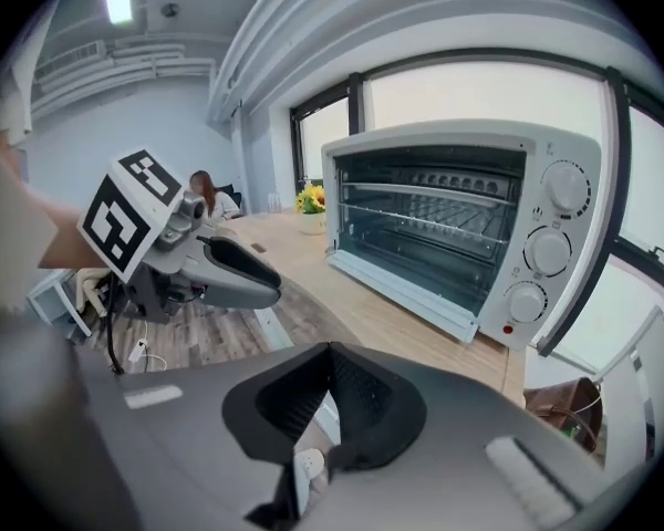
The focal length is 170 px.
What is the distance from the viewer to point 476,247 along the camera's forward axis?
1.113 feet

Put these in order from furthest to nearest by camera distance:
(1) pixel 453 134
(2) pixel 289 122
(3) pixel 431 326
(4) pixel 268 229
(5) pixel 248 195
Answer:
(5) pixel 248 195 > (2) pixel 289 122 > (4) pixel 268 229 > (3) pixel 431 326 > (1) pixel 453 134

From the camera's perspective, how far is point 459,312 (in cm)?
20.6

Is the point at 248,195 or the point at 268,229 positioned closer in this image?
the point at 268,229

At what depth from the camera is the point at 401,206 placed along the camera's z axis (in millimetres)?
476

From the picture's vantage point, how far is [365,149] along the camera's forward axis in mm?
241

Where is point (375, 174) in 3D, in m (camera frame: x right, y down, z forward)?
(0.113, -0.236, 0.391)

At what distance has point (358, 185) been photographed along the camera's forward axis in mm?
311

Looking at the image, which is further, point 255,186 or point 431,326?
point 255,186

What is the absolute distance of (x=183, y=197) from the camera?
116mm

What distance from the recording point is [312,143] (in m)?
1.527

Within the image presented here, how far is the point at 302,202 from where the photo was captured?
0.594 m

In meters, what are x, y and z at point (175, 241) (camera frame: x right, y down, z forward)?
(-0.127, -0.019, 0.105)

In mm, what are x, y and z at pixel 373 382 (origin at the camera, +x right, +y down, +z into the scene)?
(19, 53, 66)

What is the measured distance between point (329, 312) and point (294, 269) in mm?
165

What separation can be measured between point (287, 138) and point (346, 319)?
2058mm

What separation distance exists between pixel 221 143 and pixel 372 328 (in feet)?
9.500

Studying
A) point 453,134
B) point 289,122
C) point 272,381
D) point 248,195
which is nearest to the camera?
point 272,381

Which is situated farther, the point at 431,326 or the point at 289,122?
the point at 289,122

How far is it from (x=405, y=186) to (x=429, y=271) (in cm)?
20.3

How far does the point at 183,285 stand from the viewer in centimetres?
10.7

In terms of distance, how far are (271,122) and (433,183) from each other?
6.123 feet

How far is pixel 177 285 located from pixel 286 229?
635 mm
